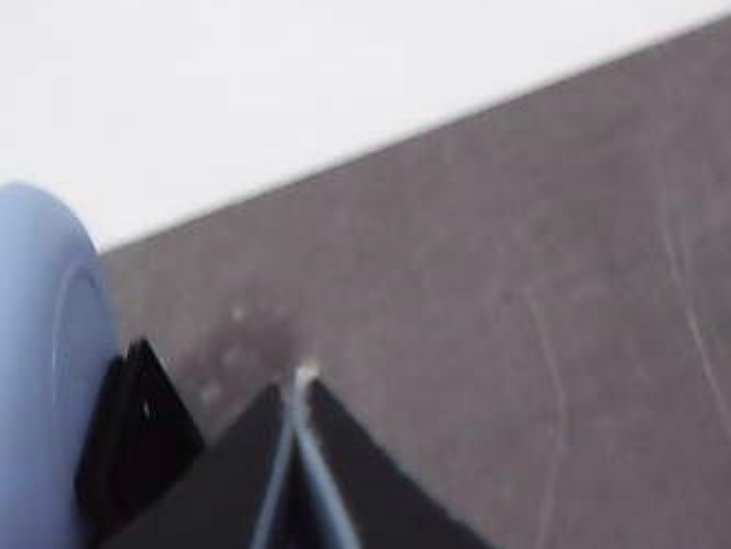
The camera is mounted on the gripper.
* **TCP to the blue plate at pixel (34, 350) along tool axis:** 24.2cm
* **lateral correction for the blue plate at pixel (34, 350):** Left
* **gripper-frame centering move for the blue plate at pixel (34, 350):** 10.7cm left and 12.6cm down
